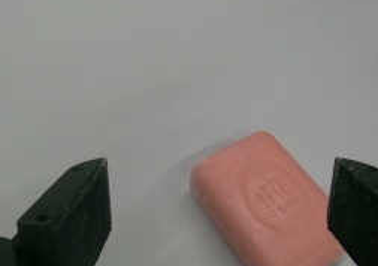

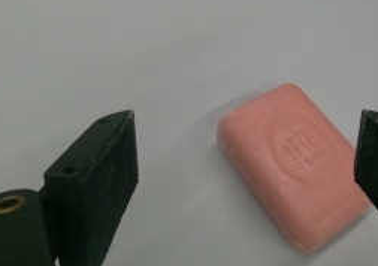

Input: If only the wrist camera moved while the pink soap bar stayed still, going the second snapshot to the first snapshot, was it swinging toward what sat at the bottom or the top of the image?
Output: the top
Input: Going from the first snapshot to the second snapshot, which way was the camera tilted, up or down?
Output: down
